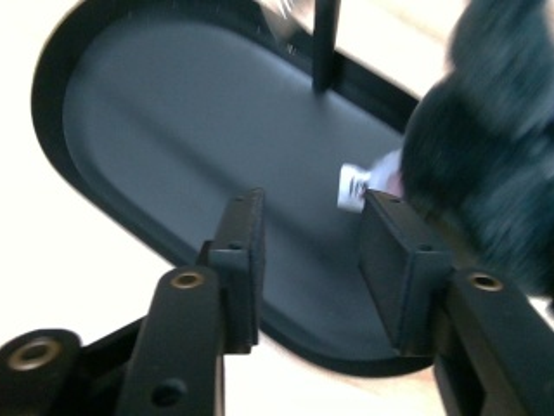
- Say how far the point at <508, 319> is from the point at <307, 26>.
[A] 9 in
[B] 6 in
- [A] 9 in
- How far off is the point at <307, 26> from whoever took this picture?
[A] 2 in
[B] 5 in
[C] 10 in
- [C] 10 in
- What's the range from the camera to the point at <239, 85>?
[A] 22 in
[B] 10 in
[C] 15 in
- [B] 10 in
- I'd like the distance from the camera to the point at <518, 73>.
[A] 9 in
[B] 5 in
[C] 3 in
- [C] 3 in
